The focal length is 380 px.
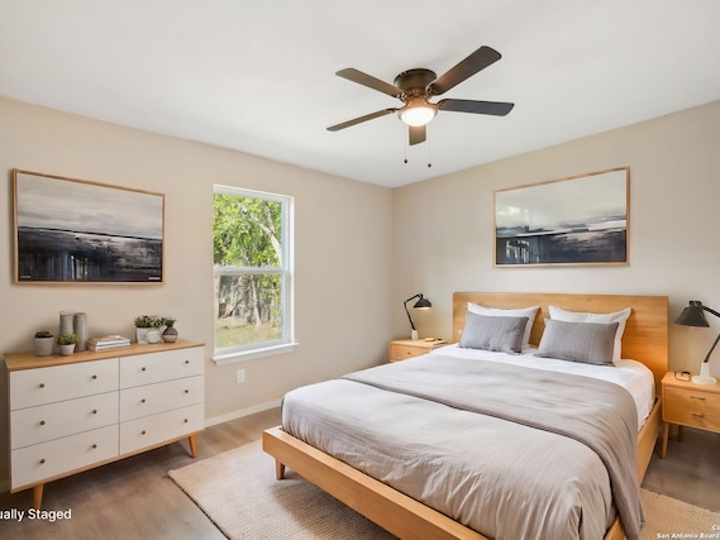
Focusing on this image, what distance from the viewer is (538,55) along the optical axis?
2102 millimetres

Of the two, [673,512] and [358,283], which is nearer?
[673,512]

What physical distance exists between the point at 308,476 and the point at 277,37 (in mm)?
2328

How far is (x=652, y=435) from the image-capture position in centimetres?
254

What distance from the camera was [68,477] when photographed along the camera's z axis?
2.50 metres

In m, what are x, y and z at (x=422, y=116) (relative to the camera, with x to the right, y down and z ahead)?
(0.36, -0.90, 2.23)

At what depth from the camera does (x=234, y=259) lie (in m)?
3.65

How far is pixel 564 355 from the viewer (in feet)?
9.90

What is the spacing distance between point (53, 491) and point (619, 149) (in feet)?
15.7

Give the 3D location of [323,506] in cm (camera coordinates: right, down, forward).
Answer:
(-21, 134, 216)

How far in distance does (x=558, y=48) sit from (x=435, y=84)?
2.32 ft

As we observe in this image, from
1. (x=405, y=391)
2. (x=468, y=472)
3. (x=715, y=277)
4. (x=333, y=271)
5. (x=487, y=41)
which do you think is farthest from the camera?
(x=333, y=271)

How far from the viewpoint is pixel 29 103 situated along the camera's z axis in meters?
2.51

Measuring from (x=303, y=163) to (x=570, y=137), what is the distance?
99.6 inches

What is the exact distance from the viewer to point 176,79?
2287 mm

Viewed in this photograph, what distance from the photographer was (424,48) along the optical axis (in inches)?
79.6

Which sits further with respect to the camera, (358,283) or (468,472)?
(358,283)

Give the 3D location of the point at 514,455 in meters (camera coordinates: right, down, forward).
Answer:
(0.62, 0.74, 1.52)

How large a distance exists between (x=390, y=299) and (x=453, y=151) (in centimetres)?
215

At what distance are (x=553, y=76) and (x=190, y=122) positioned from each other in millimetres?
2535

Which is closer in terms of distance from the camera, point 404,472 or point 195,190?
point 404,472

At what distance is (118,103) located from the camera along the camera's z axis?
2.55 metres

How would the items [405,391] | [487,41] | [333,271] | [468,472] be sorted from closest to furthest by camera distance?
[468,472] → [487,41] → [405,391] → [333,271]
